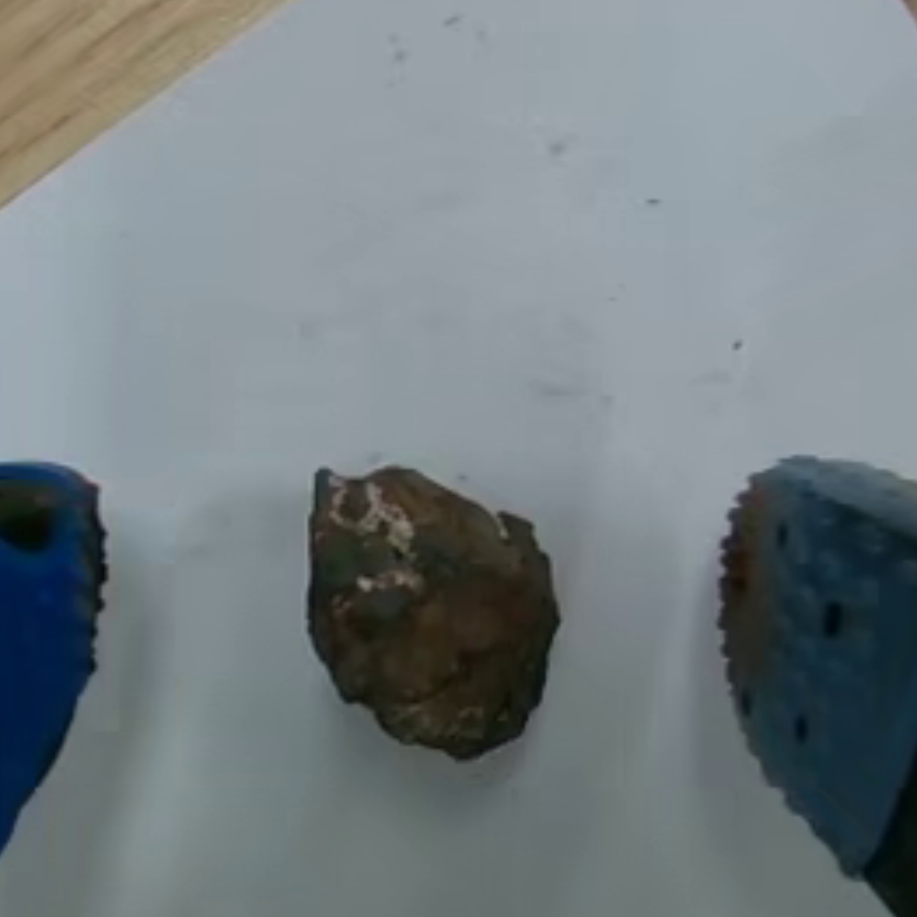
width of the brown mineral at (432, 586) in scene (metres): 0.022
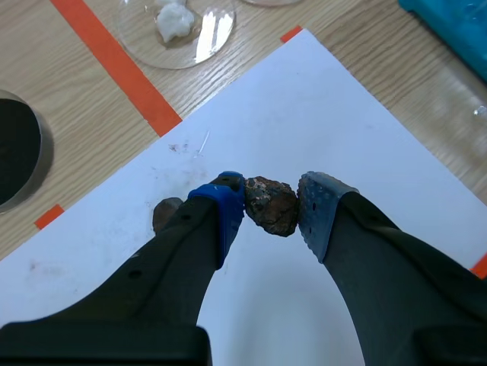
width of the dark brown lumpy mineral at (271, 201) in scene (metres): 0.023
